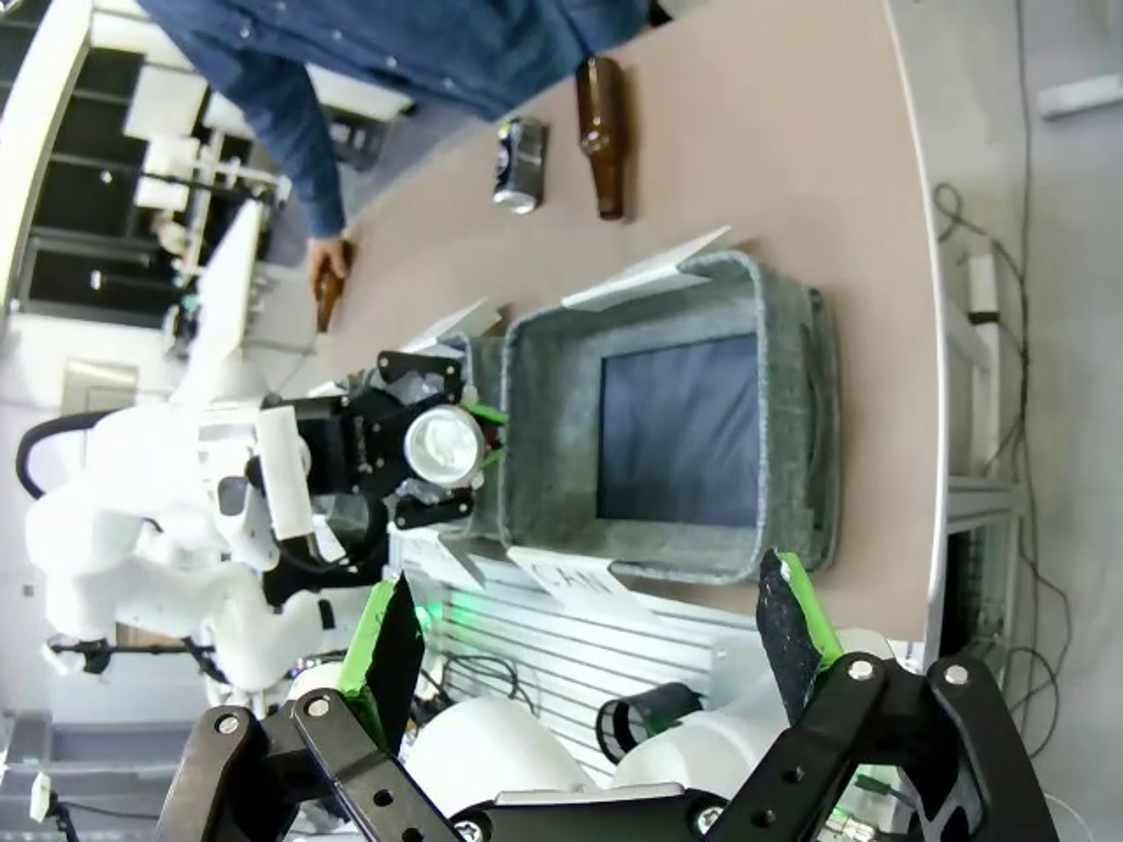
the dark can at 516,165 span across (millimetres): 58
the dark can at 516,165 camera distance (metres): 0.721
